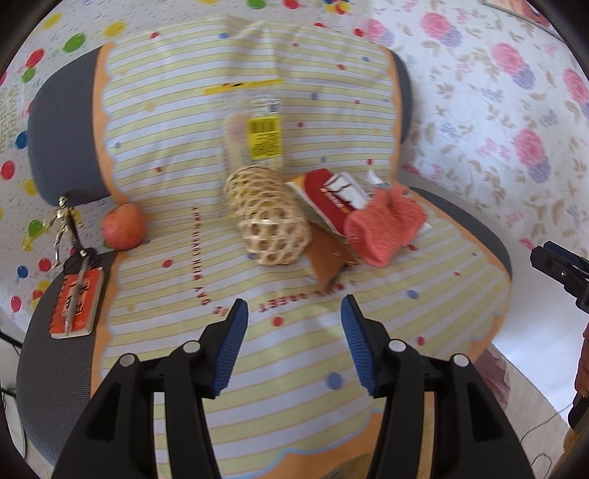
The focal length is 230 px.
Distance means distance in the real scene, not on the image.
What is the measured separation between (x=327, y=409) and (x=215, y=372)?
116mm

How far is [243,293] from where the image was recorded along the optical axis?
0.218 m

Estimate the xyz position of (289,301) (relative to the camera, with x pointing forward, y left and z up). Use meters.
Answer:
(0.205, 0.004, -0.049)

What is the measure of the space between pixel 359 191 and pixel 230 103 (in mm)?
228

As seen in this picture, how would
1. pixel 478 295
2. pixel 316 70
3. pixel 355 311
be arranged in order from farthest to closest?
pixel 316 70
pixel 478 295
pixel 355 311

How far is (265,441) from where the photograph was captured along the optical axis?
0.385 ft

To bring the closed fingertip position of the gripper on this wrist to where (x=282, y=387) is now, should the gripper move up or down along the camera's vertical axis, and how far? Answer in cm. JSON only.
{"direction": "down", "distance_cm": 7.1}

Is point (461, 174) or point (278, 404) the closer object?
point (278, 404)

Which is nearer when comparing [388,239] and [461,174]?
[388,239]

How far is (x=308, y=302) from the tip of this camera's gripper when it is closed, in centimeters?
7.7

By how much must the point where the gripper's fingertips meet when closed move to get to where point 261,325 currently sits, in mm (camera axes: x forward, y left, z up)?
(59, 28, -33)

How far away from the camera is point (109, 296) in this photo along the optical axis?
8.34 inches

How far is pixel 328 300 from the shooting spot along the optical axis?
0.691ft

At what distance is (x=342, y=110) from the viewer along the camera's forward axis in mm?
360

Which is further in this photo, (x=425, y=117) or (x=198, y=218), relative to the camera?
(x=425, y=117)

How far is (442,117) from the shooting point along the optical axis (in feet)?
1.683

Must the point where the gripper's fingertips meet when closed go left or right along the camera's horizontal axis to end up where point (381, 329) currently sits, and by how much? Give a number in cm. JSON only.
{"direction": "right", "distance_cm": 3.7}

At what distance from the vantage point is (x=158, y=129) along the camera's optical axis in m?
0.246

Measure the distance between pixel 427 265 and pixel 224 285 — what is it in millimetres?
258

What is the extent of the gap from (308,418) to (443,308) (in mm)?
187

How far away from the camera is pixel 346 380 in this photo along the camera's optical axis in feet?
0.514

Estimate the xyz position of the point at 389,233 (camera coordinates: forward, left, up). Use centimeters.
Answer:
(26.0, -11.7, 1.9)

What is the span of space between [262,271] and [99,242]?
0.330 metres

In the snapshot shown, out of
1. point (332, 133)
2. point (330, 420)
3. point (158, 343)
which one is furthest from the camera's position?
point (332, 133)

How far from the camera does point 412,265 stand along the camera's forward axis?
0.268 m

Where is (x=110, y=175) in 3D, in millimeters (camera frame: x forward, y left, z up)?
(249, 279, 111)

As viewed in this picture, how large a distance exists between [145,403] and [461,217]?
0.519 metres
